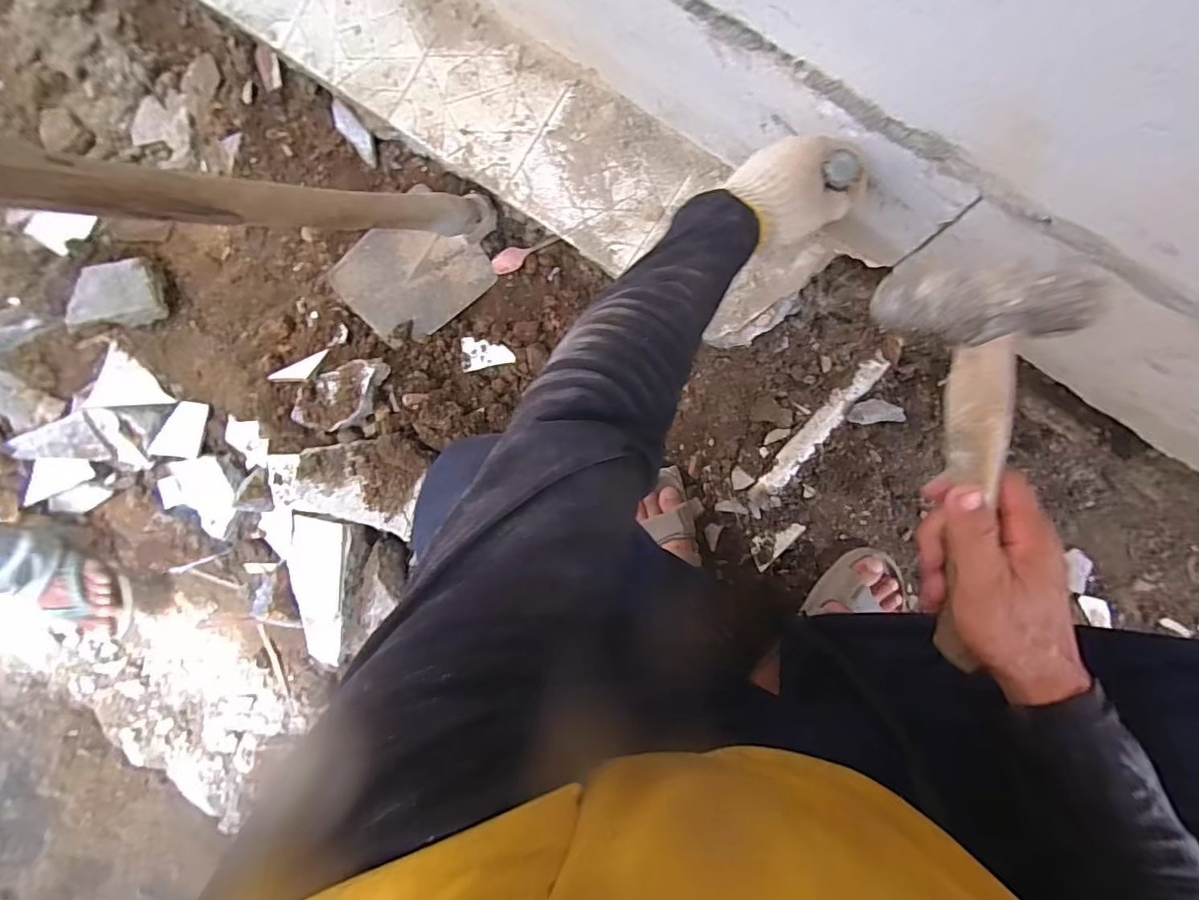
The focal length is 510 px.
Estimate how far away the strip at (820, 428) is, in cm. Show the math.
Opposite edges: (882, 355), (752, 502)
Real size ≈ 27.1 cm
Size in the image = sqrt((882 - 752)^2 + (502 - 355)^2) = 196 px
Distance = focal length * real size / size in the image = 510 * 27.1 / 196 = 70.5 cm
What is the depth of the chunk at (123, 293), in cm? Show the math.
Opposite edges: (64, 321), (169, 308)
Real size ≈ 17.1 cm
Size in the image = sqrt((169 - 64)^2 + (321 - 308)^2) = 106 px
Distance = focal length * real size / size in the image = 510 * 17.1 / 106 = 82.3 cm
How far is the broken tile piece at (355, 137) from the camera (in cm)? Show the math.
Opposite edges: (331, 103), (378, 161)
Real size ≈ 11.4 cm
Size in the image = sqrt((378 - 331)^2 + (161 - 103)^2) = 75 px
Distance = focal length * real size / size in the image = 510 * 11.4 / 75 = 77.5 cm
